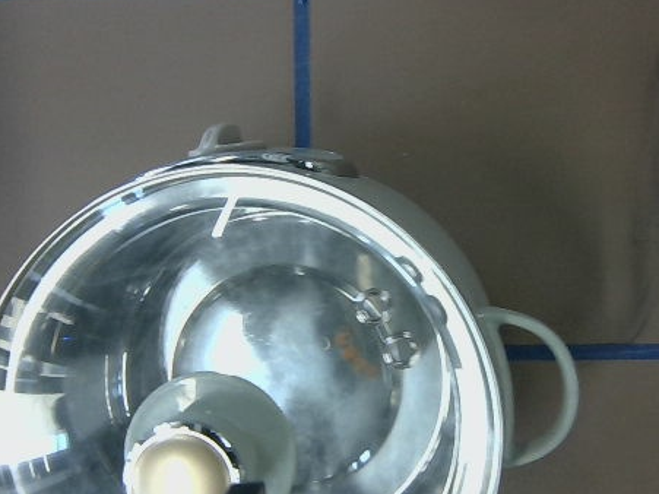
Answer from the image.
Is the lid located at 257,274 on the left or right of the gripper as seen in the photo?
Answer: Left
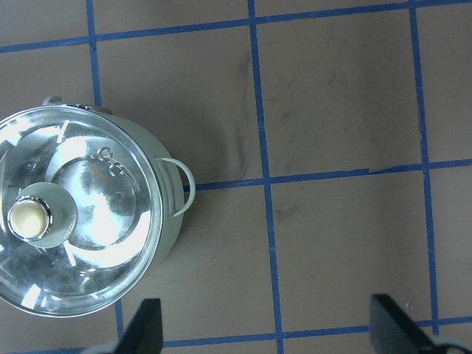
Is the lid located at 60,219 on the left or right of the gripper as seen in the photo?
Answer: Left
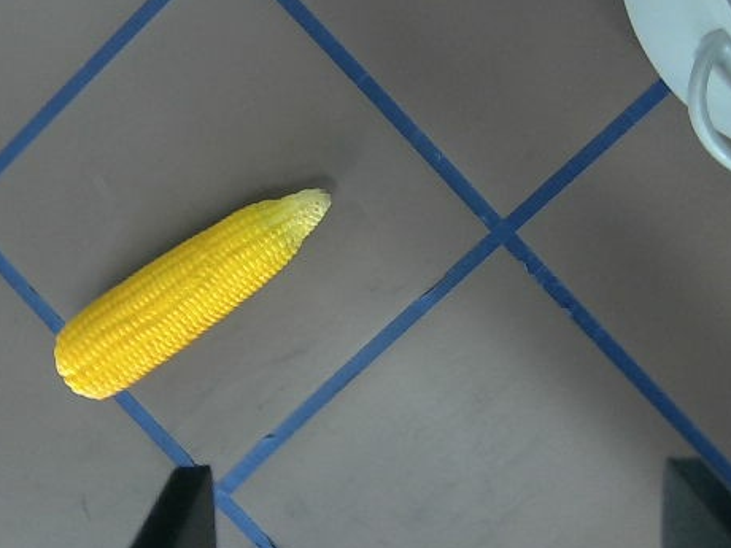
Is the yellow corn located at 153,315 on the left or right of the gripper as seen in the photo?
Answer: Left
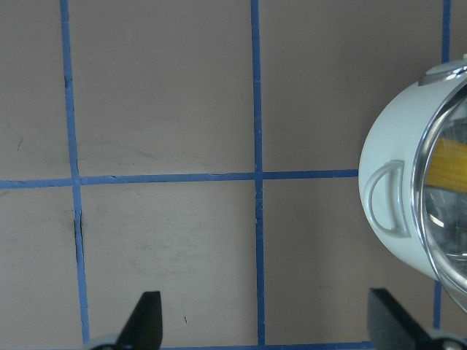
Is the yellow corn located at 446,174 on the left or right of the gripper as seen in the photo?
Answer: Right
